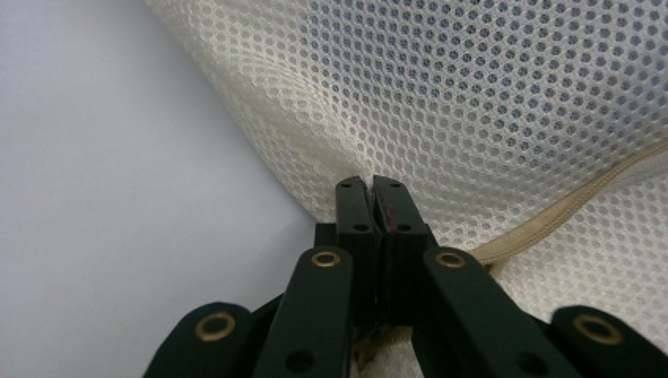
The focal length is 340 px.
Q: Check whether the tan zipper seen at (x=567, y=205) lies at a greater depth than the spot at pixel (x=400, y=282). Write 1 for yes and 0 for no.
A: 1
